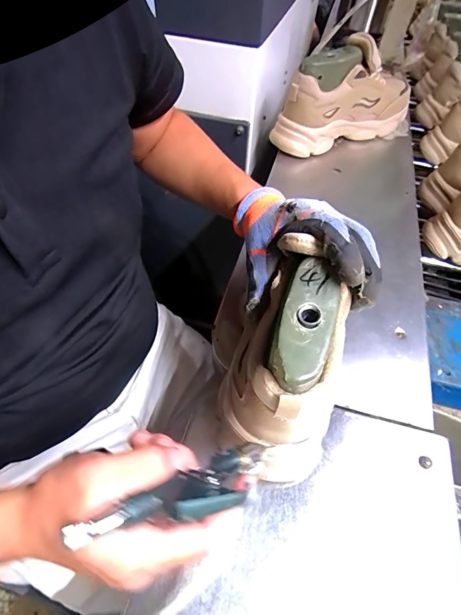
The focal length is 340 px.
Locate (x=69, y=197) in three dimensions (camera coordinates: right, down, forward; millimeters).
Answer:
(-108, -74, 230)

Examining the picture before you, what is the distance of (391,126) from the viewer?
688 mm

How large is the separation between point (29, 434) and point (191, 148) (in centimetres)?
34.7

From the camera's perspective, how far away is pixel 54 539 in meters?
0.176

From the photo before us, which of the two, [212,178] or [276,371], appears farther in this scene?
[212,178]

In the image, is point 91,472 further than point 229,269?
No

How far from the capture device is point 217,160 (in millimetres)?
387

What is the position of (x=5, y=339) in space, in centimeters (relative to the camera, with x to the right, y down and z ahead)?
(-14.9, 2.1, 22.6)

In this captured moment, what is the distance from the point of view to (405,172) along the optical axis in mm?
622

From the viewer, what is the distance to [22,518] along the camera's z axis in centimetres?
18.5

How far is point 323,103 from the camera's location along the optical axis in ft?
1.892

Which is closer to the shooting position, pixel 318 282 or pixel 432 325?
pixel 318 282

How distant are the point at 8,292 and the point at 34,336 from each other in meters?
0.051

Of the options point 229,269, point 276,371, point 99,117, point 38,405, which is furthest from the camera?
point 229,269

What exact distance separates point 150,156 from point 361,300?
0.298 metres

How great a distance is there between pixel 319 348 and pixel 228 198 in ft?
0.673

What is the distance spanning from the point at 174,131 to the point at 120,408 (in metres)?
0.333

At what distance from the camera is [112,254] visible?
282 millimetres

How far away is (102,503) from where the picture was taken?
17.5 cm

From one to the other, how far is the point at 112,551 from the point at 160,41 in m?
0.409

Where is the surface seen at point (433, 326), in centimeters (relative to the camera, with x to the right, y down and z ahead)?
(24.5, 2.3, 41.1)

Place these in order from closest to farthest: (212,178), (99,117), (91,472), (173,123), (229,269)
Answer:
1. (91,472)
2. (99,117)
3. (212,178)
4. (173,123)
5. (229,269)

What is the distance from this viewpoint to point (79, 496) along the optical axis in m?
0.173
